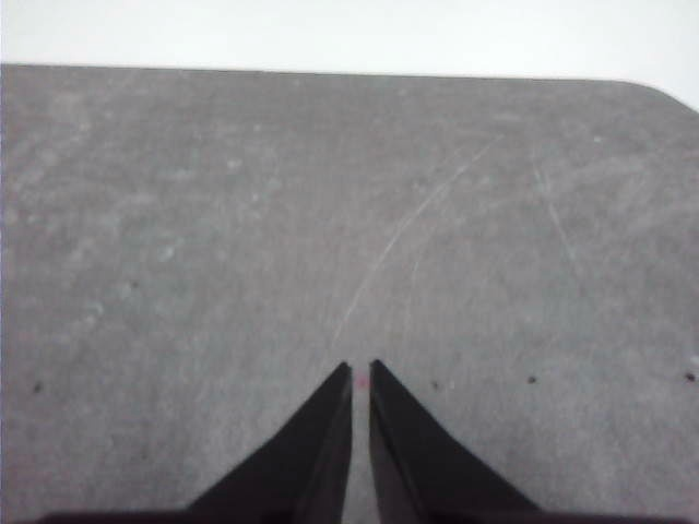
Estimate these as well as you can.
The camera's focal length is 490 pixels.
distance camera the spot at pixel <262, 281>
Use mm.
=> About 318 millimetres
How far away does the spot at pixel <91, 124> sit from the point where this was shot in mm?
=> About 498 millimetres
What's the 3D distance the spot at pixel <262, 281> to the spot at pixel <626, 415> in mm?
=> About 219 millimetres
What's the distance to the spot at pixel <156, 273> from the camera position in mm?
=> About 318 millimetres
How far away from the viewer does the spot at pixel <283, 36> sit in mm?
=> About 648 millimetres
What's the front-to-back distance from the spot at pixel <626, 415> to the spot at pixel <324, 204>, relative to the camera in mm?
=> About 150 millimetres
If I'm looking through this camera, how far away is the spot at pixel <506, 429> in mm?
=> About 241 millimetres
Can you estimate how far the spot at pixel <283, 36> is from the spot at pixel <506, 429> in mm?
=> About 580 millimetres
